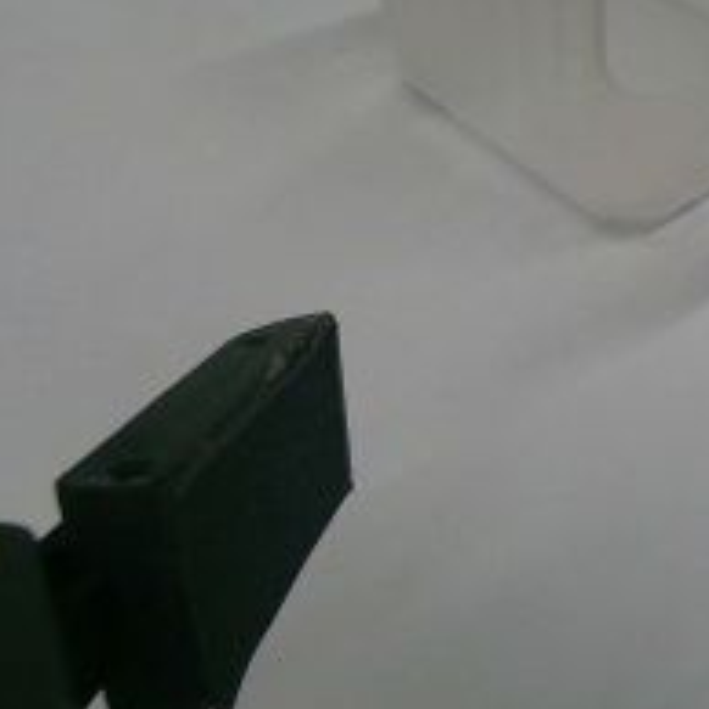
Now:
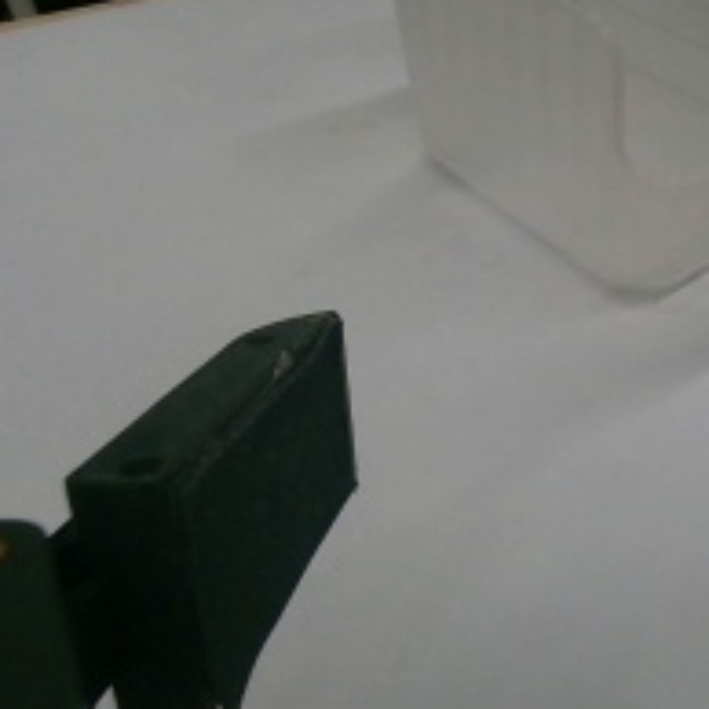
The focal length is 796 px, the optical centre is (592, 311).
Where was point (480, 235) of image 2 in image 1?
[461, 167]
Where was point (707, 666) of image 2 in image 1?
[696, 627]
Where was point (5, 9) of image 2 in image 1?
out of view
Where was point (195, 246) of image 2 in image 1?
[157, 184]
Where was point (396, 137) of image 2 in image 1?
[372, 62]
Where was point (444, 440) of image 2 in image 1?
[419, 388]
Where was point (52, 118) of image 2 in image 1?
[5, 48]
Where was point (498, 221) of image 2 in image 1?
[481, 151]
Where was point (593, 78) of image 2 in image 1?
out of view
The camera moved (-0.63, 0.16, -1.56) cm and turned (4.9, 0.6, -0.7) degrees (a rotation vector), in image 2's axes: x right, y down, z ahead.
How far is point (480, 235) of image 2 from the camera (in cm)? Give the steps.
In image 1: (461, 167)
Lens distortion: small
Without the rotation = (461, 167) rotated by (-4.9, -0.6, 0.7) degrees = (455, 235)
Shift in x = 455 - 480 = -25 px
Pixels from centre = 455 - 592 = -137 px
Depth = (focal length · move right - pixels from centre · move ahead) / shift = (796 · (-0.63) - (-137) · (-1.56)) / (-25) = (-501.48 - 213.72) / (-25) = -715.2 / (-25) = 28.6 cm
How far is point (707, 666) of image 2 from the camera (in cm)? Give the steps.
In image 1: (696, 627)
Lens distortion: small
Without the rotation = (696, 627) rotated by (-4.9, -0.6, 0.7) degrees = (687, 710)
Shift in y = 710 - 666 = 44 px
Pixels from centre = 710 - 311 = 399 px
Depth = (focal length · move down - pixels from centre · move ahead) / shift = (796 · 0.16 - 399 · (-1.56)) / 44 = (127.36 - (-622.44)) / 44 = 749.8 / 44 = 17.0 cm
